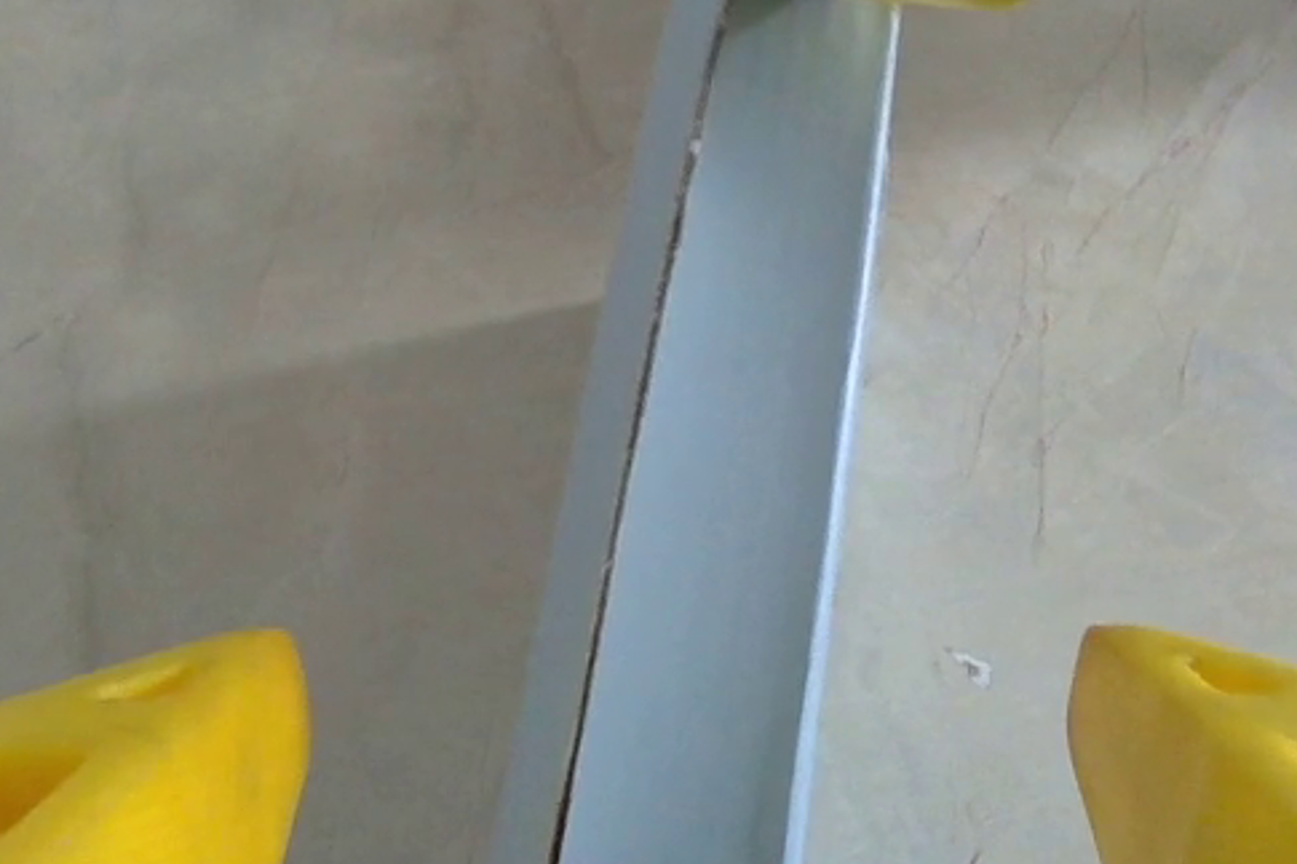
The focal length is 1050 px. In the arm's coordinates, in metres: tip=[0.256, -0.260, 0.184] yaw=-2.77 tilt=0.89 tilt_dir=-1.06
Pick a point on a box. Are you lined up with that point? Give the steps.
Box: at (734, 533)
Going straight down, the gripper lands at: (725, 704)
Gap right in the image ≈ 0.002 m
Gap up in the image ≈ 0.019 m
Image right, in the arm's axes = (cos(yaw), sin(yaw)) = (cos(-2.77), sin(-2.77)) = (-0.932, -0.363)
Image up, in the arm's axes = (-sin(yaw), cos(yaw)) = (0.363, -0.932)
Move = gap right * image right + gap up * image up = 0.002 * (-0.932, -0.363) + 0.019 * (0.363, -0.932) = (0.005, -0.018) m
New position = tip + move = (0.256, -0.260) + (0.005, -0.018) = (0.261, -0.278) m
Length of the move = sqrt(0.005^2 + (-0.018)^2) = 0.019 m
Lined up (within 0.02 m)? 0.019 < 0.02, so yes
